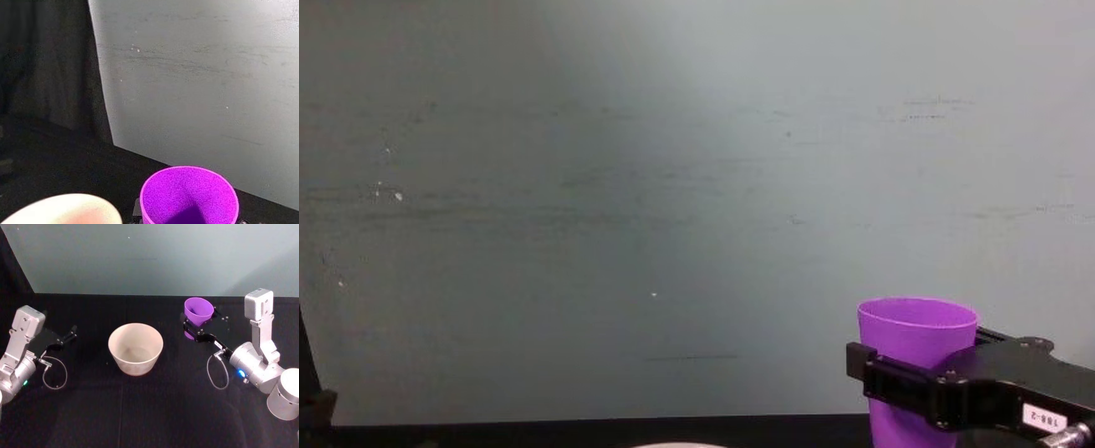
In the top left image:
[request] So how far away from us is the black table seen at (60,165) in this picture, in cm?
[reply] 52.9 cm.
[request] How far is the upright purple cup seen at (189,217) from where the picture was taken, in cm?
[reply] 16.0 cm.
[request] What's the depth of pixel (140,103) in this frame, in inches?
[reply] 36.0 in.
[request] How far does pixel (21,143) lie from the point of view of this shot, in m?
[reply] 0.633 m.
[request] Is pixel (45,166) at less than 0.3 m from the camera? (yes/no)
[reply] No.
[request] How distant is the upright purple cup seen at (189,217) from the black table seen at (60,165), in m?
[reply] 0.425 m.
